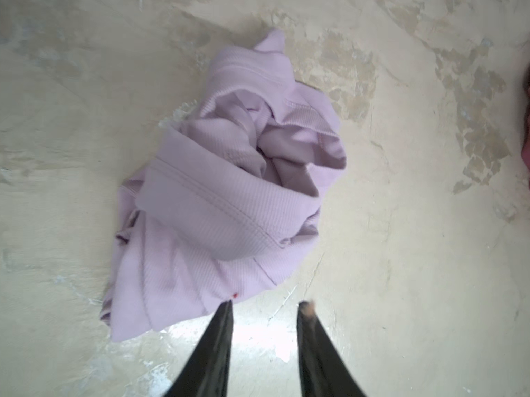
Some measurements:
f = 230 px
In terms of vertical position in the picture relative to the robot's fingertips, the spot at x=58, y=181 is further up.
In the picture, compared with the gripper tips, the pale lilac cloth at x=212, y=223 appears higher.
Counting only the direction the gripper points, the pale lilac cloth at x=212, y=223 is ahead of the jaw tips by 0.04 m.
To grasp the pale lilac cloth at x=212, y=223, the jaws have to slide left.
